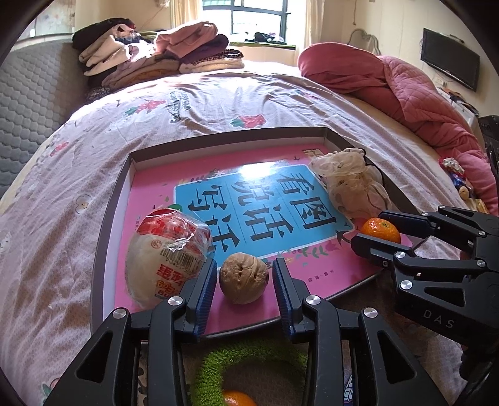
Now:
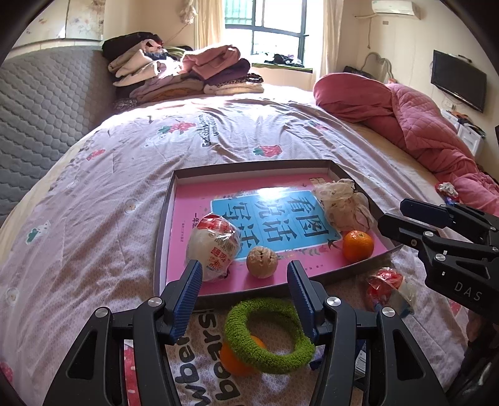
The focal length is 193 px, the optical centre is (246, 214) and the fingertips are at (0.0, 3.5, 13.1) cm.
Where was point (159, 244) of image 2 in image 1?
[98, 257]
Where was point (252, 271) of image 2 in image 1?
[227, 294]
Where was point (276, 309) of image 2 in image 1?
[270, 357]
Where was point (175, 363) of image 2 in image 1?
out of view
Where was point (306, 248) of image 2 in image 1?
[307, 246]
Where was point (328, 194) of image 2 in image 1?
[333, 167]
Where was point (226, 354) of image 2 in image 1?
out of view
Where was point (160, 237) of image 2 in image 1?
[101, 246]
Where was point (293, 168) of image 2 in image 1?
[281, 138]
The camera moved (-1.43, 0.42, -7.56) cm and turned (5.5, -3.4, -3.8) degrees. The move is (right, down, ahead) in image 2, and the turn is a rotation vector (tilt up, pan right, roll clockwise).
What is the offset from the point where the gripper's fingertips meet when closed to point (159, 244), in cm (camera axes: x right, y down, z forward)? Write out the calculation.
Same point in image 1: (98, 257)
Lens distortion: too large to triangulate
Depth by eye ~ 19.4 cm
Right of the camera ~ -9.6 cm
Down from the camera ~ 3.3 cm
From the fingertips = (right, down, depth) - fingertips = (-9.6, 3.3, 19.4) - (0.0, 3.5, 13.1) = (-9.6, -0.2, 6.3) cm
If I closed now, would that point be between the fingertips? no
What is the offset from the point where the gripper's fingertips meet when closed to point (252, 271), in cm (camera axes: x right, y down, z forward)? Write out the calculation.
Same point in image 1: (227, 294)
Lens distortion: small
Without the rotation = (227, 294) rotated by (-5.5, 3.4, 3.8) degrees = (232, 315)
Shift in y = 315 - 271 = 44 px
Pixels from centre = 315 - 214 = 101 px
Depth = (focal length * move down - pixels from centre * move ahead) / shift = (193 * 0.42 - 101 * (-7.56)) / 44 = (81.06 - (-763.56)) / 44 = 844.62 / 44 = 19.2 cm
Right of the camera = (x - centre x) * depth / focal length = (252 - 246) * 19.2 / 193 = 0.6 cm
Down from the camera = (y - centre y) * depth / focal length = (271 - 214) * 19.2 / 193 = 5.7 cm
From the fingertips = (right, down, depth) - fingertips = (0.6, 5.7, 19.2) - (0.0, 3.5, 13.1) = (0.6, 2.2, 6.1) cm
If I closed now, would that point be between the fingertips? no
